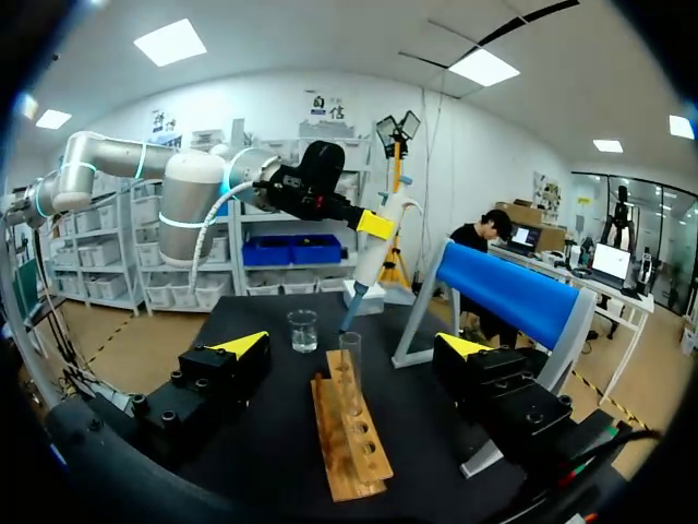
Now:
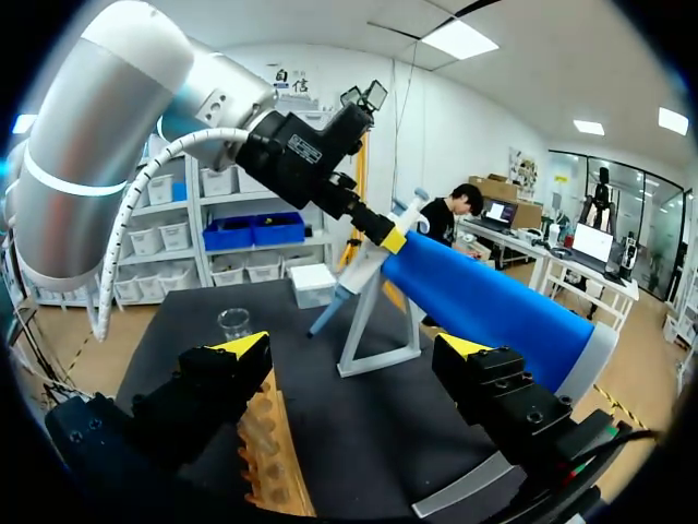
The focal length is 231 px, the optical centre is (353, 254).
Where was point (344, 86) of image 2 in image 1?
[379, 115]
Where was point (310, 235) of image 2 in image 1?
[345, 257]
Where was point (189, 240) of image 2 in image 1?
[227, 254]
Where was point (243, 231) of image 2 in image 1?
[282, 250]
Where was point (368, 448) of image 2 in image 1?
[421, 421]
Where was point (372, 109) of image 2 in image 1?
[406, 138]
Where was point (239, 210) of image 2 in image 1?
[276, 229]
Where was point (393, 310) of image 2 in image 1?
[433, 319]
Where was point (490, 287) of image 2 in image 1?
[515, 275]
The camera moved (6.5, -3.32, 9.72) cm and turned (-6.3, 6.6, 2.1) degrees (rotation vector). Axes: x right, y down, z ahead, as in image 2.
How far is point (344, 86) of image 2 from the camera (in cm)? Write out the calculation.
Same point in image 1: (379, 115)
Lens distortion: too large to triangulate
Estimated depth ≈ 199.1 cm
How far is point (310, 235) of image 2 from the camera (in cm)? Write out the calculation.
Same point in image 1: (345, 257)
Lens distortion: small
Without the rotation = (345, 257) rotated by (6.3, -6.6, -2.1) degrees = (318, 232)
Parallax in x = 318 - 310 = 8 px, too small to triangulate
Estimated depth ≈ 198.4 cm
